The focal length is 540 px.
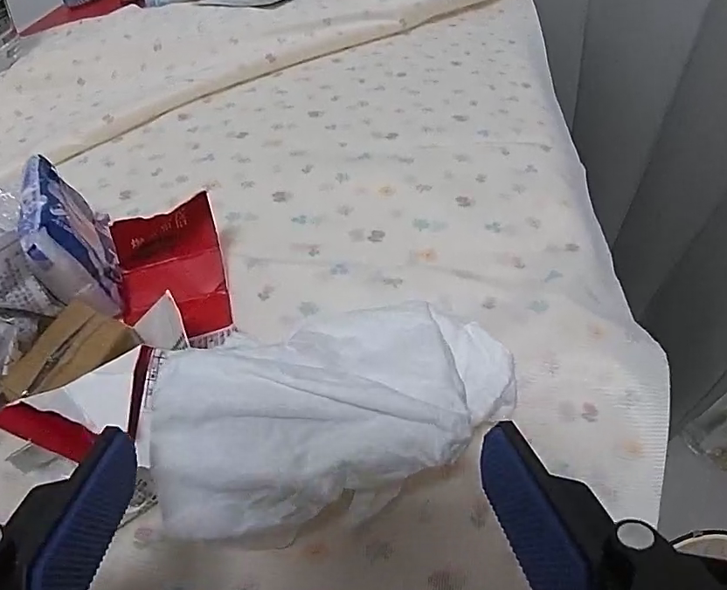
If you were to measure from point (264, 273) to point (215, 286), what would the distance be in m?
0.022

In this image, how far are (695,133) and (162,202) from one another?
480 millimetres

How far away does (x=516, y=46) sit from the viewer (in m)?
0.406

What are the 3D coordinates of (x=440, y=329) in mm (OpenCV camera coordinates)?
(26, 12, 181)

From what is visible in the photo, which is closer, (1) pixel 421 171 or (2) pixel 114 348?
(2) pixel 114 348

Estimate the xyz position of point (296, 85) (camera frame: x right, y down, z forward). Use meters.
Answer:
(-0.045, -0.147, 0.354)

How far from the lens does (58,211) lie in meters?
0.185

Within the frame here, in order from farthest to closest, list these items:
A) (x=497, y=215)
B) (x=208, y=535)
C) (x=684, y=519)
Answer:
(x=684, y=519)
(x=497, y=215)
(x=208, y=535)

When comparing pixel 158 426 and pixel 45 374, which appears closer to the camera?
pixel 158 426

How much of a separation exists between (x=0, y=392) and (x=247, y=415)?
116mm

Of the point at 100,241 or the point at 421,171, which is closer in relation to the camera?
the point at 100,241

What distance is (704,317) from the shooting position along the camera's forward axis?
0.416 meters

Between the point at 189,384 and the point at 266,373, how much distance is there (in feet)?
0.068

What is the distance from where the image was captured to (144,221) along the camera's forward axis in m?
0.201

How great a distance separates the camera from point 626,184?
0.544 metres

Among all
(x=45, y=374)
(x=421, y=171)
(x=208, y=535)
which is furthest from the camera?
(x=421, y=171)

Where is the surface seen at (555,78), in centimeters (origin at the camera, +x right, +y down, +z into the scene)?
(22.7, -24.6, 55.8)

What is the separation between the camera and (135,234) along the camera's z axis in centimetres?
20.4

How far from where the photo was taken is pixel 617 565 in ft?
0.233

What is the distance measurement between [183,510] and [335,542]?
5.1cm

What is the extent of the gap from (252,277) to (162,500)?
4.78 inches

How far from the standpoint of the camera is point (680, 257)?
47.6cm

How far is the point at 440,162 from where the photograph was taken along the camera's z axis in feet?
0.911
